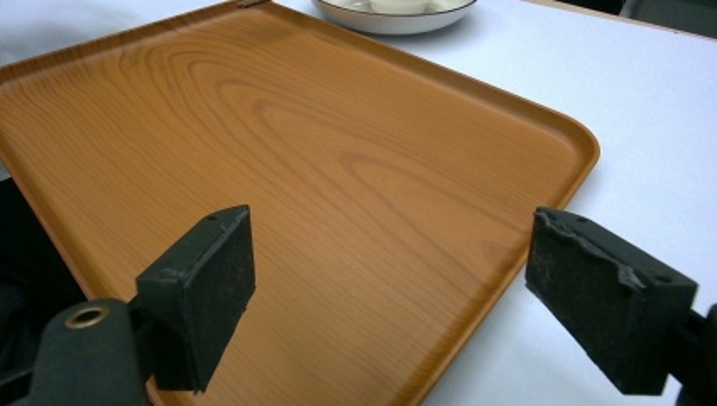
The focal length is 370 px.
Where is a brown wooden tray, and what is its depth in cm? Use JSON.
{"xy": [295, 127], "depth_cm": 24.8}
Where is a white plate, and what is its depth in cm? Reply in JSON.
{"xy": [389, 21], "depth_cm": 32.9}
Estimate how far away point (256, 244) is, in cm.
18.0
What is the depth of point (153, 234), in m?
0.184
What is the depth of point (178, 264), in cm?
6.8
